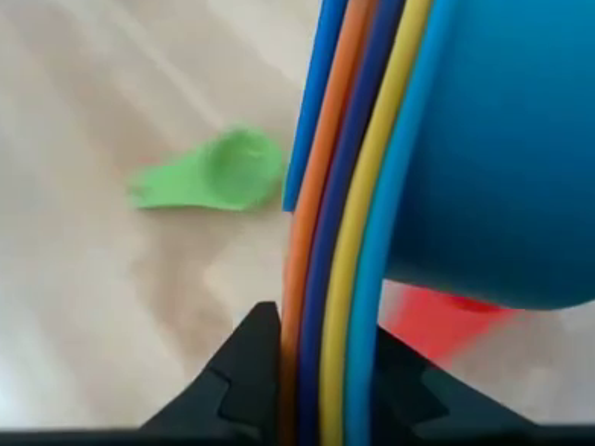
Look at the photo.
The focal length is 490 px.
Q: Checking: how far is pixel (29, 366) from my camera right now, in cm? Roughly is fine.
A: 39 centimetres
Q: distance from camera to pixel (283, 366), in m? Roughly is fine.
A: 0.08 metres
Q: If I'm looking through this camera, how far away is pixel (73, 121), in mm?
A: 411 millimetres
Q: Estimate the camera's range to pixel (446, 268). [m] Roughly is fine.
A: 0.09 metres
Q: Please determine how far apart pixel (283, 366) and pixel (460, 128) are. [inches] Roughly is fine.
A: 2 inches
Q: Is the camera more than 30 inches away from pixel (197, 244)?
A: No
